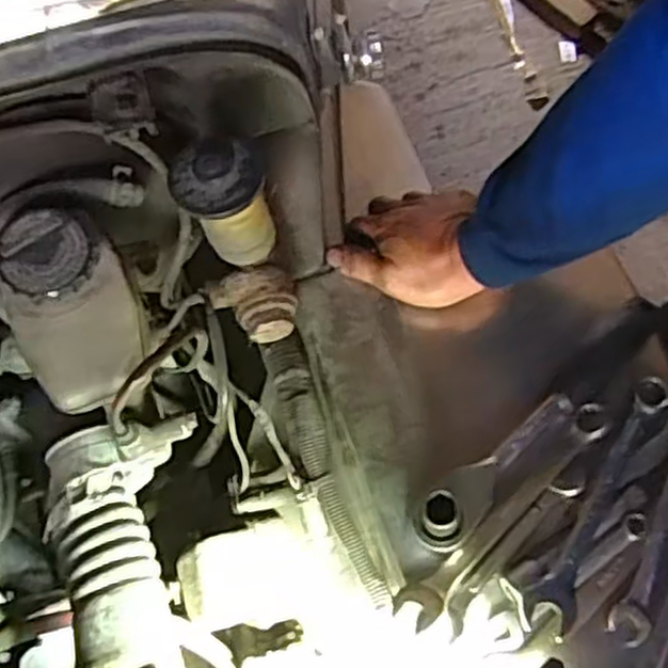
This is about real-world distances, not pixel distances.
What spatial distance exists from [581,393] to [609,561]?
11.7cm

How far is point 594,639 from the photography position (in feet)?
1.67

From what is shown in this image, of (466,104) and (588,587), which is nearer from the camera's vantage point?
(588,587)

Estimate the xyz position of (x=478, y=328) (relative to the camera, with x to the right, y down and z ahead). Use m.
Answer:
(0.118, -0.005, 0.628)

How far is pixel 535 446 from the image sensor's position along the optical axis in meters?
0.55

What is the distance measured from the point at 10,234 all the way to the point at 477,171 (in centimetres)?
119.4

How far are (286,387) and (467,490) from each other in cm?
15.4

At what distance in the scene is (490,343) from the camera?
625 mm

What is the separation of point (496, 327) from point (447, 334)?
0.04m

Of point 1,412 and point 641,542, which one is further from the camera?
point 1,412

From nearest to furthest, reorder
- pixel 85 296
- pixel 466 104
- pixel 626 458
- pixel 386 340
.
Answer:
1. pixel 85 296
2. pixel 626 458
3. pixel 386 340
4. pixel 466 104

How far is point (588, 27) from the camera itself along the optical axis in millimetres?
1697

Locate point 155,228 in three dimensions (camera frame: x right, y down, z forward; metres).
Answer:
(-0.132, -0.078, 0.589)

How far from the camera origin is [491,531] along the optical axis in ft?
1.73

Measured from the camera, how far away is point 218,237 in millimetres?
526

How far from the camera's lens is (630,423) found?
554mm

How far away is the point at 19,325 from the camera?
488 millimetres

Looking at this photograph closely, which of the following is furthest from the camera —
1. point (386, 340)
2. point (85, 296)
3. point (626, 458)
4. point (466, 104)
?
point (466, 104)

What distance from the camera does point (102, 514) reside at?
54.6 cm

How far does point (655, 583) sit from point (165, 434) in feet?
1.11

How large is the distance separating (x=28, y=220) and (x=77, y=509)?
0.20 meters

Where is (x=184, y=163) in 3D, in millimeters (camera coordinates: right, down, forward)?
(-94, -107, 496)

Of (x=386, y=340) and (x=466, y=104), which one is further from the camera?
(x=466, y=104)
